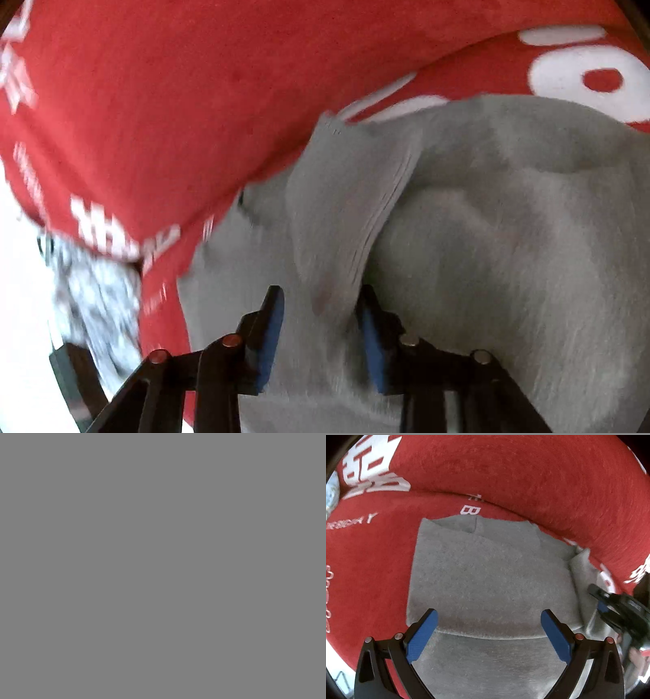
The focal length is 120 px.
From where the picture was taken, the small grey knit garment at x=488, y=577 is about 169 millimeters away.
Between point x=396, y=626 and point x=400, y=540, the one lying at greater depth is point x=400, y=540.
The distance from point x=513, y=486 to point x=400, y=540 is 214 millimeters.
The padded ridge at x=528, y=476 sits 146 millimeters from the camera.
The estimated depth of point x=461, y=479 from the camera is 179 millimeters.
